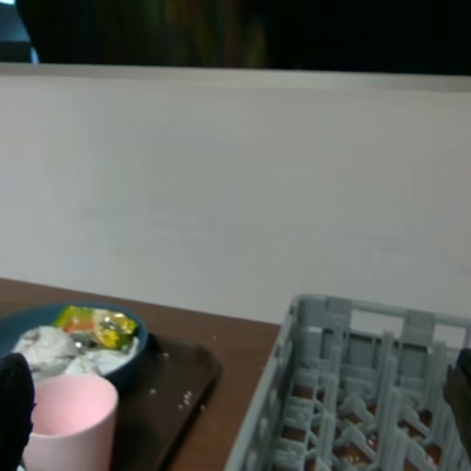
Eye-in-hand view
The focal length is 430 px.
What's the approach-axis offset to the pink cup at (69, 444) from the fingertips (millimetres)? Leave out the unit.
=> 139
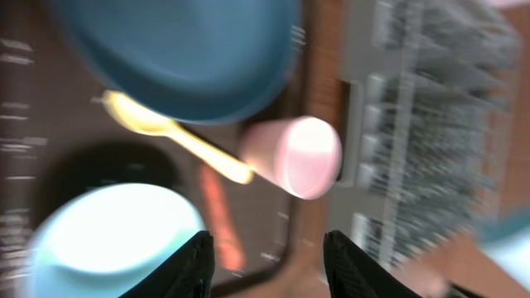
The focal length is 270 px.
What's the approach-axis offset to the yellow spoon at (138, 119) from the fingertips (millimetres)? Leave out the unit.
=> 147
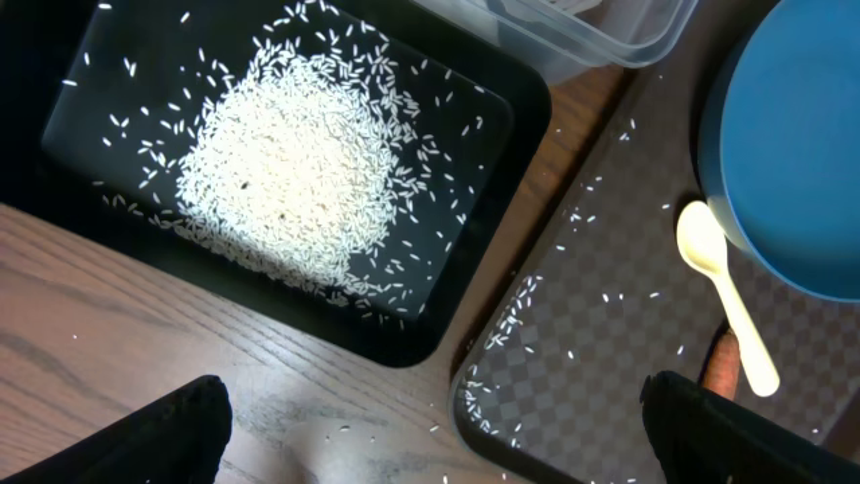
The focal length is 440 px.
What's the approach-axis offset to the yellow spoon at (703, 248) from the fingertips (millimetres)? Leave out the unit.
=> 191
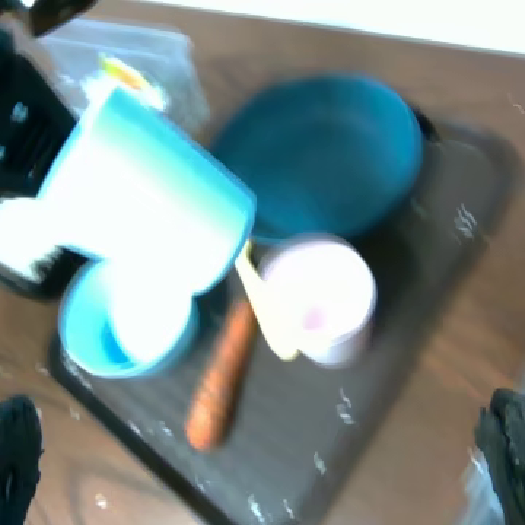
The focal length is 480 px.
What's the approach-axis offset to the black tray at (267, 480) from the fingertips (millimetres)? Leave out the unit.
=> 178
